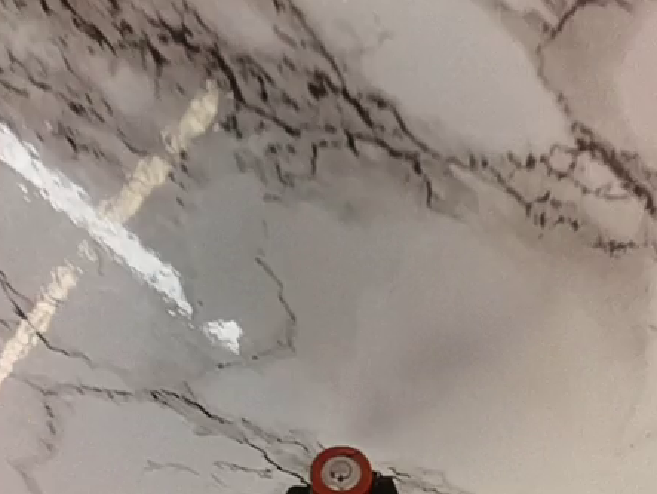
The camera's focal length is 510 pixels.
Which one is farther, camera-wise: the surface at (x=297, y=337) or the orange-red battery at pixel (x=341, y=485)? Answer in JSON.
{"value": "surface at (x=297, y=337)"}
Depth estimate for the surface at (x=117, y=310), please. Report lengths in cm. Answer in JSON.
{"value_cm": 10.2}
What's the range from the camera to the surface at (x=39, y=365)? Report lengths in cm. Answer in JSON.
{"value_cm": 10.7}
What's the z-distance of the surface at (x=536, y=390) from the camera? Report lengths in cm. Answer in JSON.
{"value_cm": 12.2}
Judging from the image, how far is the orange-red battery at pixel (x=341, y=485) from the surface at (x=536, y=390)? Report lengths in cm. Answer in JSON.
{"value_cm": 6.5}
